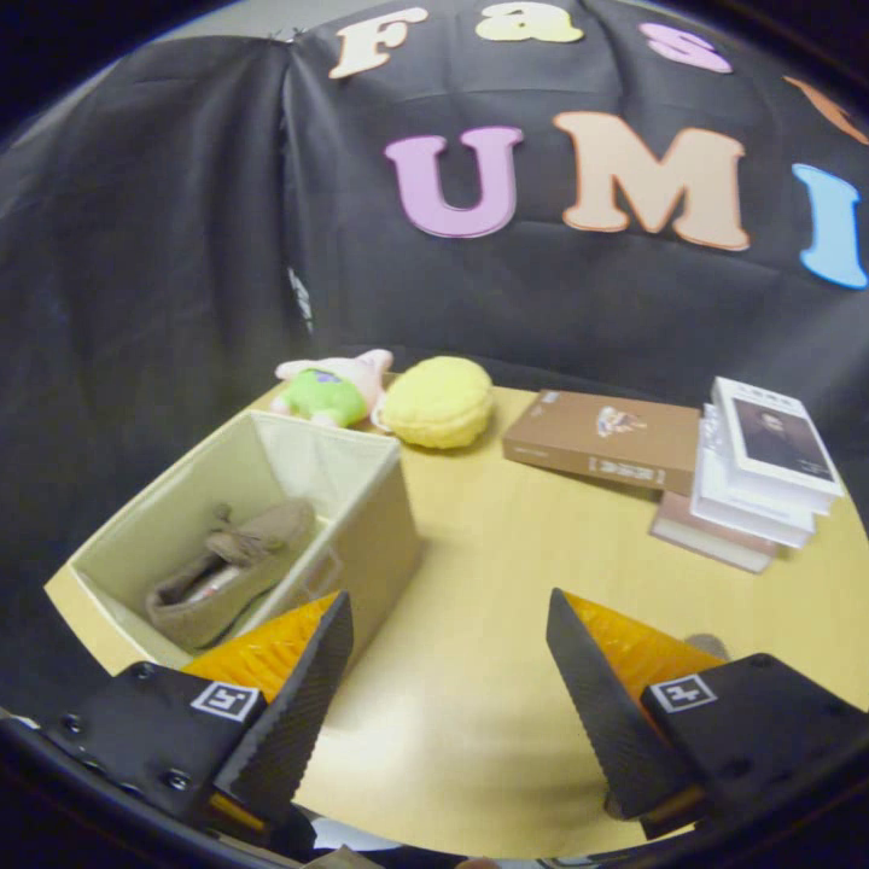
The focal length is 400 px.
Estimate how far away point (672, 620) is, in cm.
33.1
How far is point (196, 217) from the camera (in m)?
0.555
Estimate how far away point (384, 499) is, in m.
0.323
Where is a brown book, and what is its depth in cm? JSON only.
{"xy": [596, 436], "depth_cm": 51.8}
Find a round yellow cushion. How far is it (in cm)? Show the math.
Position in the image: (436, 412)
Endpoints: (387, 391), (492, 412)
Apparent span = sqrt((492 - 387)**2 + (412 - 391)**2) = 107 px
Physical span ~ 15.8 cm
Distance = focal length * physical span / apparent span = 400 * 15.8 / 107 = 59.1 cm
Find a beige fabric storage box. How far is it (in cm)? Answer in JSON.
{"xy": [275, 456], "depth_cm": 42.2}
